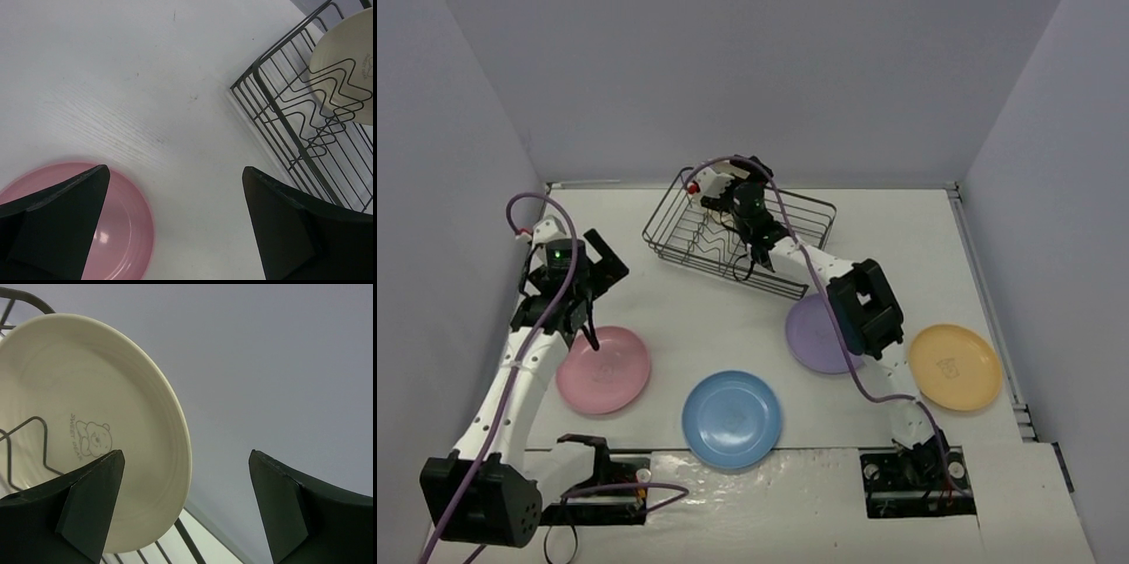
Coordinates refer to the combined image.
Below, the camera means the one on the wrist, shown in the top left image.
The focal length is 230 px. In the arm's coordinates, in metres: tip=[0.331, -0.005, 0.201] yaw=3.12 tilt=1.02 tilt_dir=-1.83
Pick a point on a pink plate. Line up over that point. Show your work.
Pink plate: at (111, 228)
Spot straight below the gripper: (132, 166)
Gap right in the picture ≈ -0.026 m
Gap up in the picture ≈ -0.081 m
Picture right, in the arm's axes = (cos(yaw), sin(yaw)) = (cos(3.12), sin(3.12)) = (-1.000, 0.022)
Picture up, in the arm's axes = (-sin(yaw), cos(yaw)) = (-0.022, -1.000)
Move = gap right · picture right + gap up · picture up = -0.026 · (-1.000, 0.022) + (-0.081) · (-0.022, -1.000) = (0.028, 0.080) m
Goal = tip + move = (0.331, -0.005) + (0.028, 0.080) = (0.359, 0.075) m
Distance to move = √(0.028² + 0.080²) = 0.085 m
Lined up to begin with (within 0.02 m)? 0.085 ≥ 0.02, so no
